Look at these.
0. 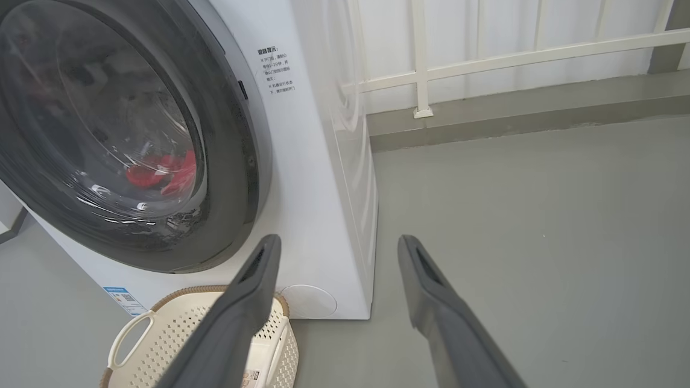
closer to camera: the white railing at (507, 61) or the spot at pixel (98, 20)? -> The spot at pixel (98, 20) is nearer.
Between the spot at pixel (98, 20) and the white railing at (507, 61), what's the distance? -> Estimated: 1276 mm.
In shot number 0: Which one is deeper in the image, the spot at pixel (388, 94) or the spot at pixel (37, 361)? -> The spot at pixel (388, 94) is deeper.
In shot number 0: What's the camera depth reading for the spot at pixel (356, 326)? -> 580 mm or so.
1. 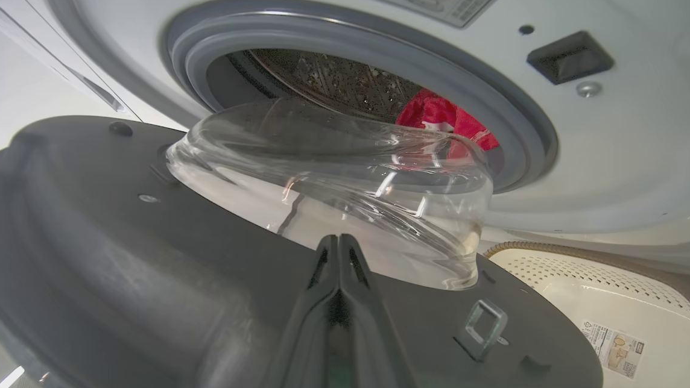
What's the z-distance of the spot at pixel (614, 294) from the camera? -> About 446 mm.
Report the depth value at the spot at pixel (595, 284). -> It's about 441 mm away.
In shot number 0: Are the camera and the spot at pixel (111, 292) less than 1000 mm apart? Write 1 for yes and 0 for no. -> 1
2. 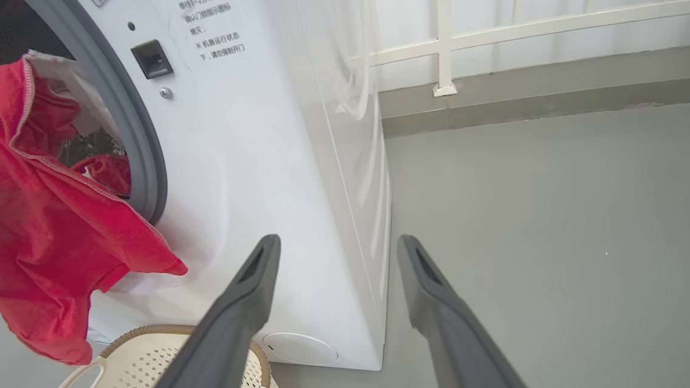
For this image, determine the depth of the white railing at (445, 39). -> Around 988 mm.
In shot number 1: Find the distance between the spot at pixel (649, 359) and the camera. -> Looks like 395 mm.
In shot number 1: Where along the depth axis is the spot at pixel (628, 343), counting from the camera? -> It's 426 mm away.
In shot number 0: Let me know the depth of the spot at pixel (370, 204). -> Estimated at 714 mm.
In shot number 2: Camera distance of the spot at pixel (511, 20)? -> I'd estimate 998 mm.
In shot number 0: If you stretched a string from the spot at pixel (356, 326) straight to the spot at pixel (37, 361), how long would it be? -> Close to 828 mm.
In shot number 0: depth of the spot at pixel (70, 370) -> The spot at pixel (70, 370) sits about 609 mm away.
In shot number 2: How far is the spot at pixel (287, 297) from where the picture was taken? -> 323 mm.
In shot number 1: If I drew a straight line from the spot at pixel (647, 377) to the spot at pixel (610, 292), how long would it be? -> I'd say 121 mm.
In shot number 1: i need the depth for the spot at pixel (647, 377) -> 388 mm.
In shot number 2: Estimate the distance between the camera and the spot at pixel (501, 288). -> Depth: 515 mm.
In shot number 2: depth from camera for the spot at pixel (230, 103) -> I'd estimate 193 mm.
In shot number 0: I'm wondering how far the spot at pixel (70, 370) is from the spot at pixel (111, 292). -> My estimate is 217 mm.
